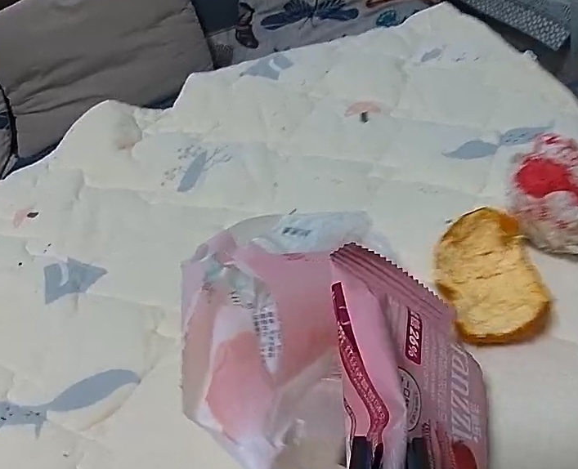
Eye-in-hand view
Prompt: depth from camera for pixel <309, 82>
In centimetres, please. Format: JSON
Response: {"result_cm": 41.5}

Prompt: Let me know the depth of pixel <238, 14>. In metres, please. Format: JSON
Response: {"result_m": 1.385}

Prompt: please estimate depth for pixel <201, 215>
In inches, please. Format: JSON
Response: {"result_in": 12.2}

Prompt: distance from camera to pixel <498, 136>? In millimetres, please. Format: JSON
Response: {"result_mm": 327}

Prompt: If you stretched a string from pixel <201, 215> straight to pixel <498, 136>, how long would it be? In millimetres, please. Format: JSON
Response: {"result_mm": 206}

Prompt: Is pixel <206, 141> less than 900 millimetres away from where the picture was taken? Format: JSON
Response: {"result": true}

